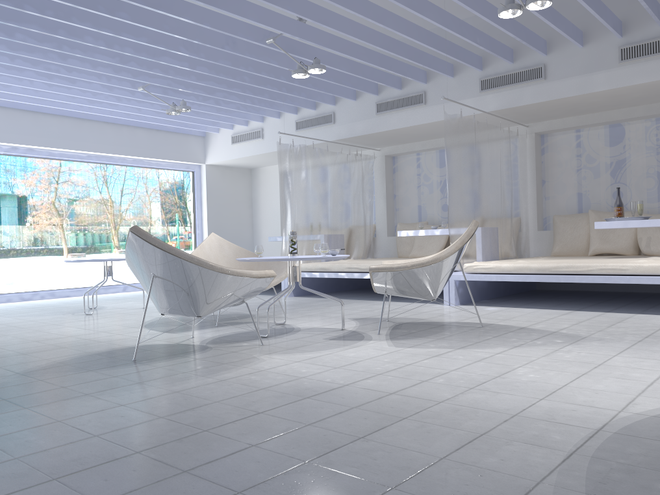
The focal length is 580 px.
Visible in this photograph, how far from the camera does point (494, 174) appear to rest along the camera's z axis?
20.5 feet

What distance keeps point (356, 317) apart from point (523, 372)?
2.27 meters

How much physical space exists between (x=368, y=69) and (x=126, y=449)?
5.46 meters

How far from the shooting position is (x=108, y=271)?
19.6 feet

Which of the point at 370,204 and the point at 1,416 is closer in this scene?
the point at 1,416

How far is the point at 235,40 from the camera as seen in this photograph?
545 cm

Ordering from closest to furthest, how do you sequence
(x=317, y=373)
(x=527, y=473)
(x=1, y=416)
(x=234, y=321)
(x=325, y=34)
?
(x=527, y=473) < (x=1, y=416) < (x=317, y=373) < (x=234, y=321) < (x=325, y=34)

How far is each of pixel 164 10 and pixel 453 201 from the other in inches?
120

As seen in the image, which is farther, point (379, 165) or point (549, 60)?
point (379, 165)

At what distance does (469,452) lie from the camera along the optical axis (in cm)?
167

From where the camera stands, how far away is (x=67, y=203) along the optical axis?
9538mm

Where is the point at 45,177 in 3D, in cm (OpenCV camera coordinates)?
(-458, -112, 927)

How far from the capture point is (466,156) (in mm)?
5822

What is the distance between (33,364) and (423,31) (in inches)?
167

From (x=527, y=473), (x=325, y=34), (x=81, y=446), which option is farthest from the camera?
(x=325, y=34)

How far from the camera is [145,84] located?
263 inches

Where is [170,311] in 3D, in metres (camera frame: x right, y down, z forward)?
(-0.97, 0.39, 3.49)

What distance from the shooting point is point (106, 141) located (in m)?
8.20

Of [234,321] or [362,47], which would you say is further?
[362,47]

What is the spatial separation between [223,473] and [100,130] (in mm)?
7541

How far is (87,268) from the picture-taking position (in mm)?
9780

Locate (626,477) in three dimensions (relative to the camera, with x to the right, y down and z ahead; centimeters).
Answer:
(76, 59, 147)

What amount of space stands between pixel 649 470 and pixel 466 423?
58 cm
